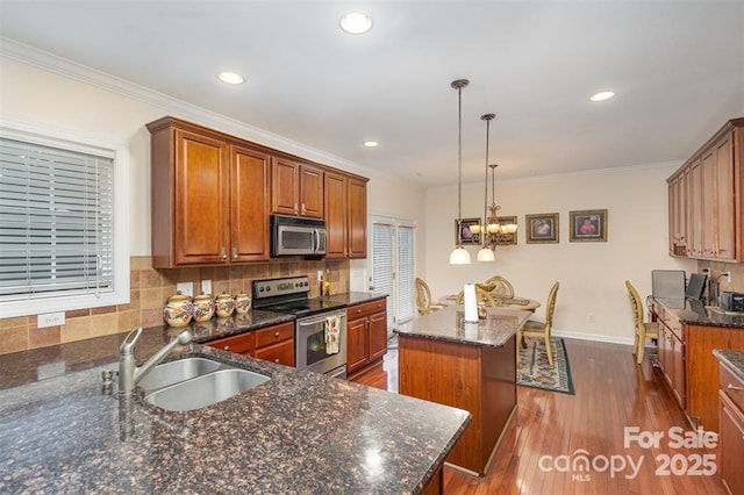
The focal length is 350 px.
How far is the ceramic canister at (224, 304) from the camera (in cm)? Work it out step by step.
Edge pixels: (224, 293), (224, 318)
Physical size ≈ 20.1 cm
Size in pixels = 318 - 293 = 25 px
Depth = focal length · physical size / size in pixels = 350 · 20.1 / 25 = 281.4 cm
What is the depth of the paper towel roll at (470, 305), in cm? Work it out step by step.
Edge pixels: (469, 283), (471, 323)
Physical size ≈ 30.9 cm
Size in pixels = √((471 - 469)² + (323 - 283)²) = 40 px
Depth = focal length · physical size / size in pixels = 350 · 30.9 / 40 = 270.4 cm
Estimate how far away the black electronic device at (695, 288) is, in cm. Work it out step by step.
Edge pixels: (699, 273), (693, 300)
Physical size ≈ 31.5 cm
Size in pixels = √((699 - 693)² + (300 - 273)²) = 28 px
Depth = focal length · physical size / size in pixels = 350 · 31.5 / 28 = 393.8 cm
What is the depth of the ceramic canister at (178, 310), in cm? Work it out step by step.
Edge pixels: (178, 293), (178, 328)
Physical size ≈ 26.0 cm
Size in pixels = 328 - 293 = 35 px
Depth = focal length · physical size / size in pixels = 350 · 26.0 / 35 = 260.0 cm
